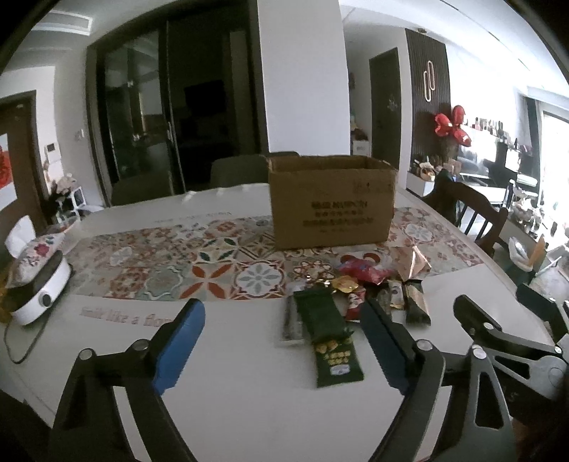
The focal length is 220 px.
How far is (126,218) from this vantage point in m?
0.670

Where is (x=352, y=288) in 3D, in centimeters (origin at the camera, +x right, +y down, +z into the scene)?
(10.2, 6.8, 30.1)

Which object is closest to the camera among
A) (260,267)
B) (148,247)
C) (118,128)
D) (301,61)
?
(260,267)

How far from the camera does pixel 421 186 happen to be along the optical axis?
2.029m

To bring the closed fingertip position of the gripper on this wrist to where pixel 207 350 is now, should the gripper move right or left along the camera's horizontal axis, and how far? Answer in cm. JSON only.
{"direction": "left", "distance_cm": 9.2}

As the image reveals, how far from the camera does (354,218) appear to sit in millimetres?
380

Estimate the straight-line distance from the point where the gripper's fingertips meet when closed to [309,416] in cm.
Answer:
14.6

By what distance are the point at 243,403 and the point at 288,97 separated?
1568 mm

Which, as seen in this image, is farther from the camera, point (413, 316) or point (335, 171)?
point (335, 171)

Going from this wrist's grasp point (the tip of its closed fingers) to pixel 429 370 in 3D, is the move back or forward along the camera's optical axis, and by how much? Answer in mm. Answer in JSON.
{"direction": "back", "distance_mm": 78}

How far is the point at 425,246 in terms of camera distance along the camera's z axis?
0.390 metres

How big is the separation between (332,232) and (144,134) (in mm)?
1802

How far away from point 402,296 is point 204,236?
42.4cm

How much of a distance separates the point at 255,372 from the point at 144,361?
7.33 inches

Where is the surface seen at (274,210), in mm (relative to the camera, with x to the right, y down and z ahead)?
(-13, -52, 370)

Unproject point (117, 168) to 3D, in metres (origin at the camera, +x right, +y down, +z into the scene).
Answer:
(-1.488, -0.662, 1.488)

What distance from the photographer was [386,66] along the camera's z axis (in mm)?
2100

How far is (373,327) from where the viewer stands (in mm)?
93

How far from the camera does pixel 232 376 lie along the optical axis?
210mm

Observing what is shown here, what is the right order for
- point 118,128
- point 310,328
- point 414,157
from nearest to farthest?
1. point 310,328
2. point 118,128
3. point 414,157

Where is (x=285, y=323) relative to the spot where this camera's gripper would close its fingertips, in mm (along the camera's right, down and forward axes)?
(5, 68, 131)

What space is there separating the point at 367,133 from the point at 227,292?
3.867 m

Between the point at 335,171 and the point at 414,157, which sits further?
the point at 414,157

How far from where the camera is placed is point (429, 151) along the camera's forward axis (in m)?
2.127

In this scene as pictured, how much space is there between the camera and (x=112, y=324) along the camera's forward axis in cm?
26.2

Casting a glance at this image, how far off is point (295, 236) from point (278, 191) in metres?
0.091

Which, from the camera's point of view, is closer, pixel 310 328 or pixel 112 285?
pixel 310 328
